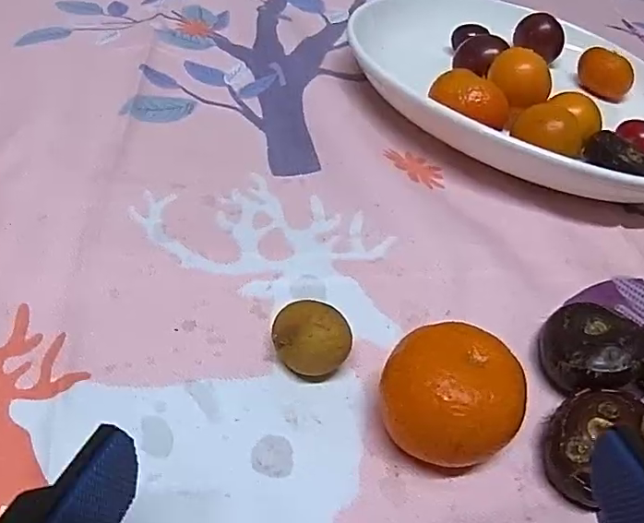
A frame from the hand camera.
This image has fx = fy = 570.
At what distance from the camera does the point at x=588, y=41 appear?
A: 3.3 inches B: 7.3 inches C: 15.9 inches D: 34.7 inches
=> C
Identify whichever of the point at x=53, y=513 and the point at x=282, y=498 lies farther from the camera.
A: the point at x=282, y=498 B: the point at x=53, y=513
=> A
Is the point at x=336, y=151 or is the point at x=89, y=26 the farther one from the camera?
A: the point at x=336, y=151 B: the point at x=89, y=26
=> B
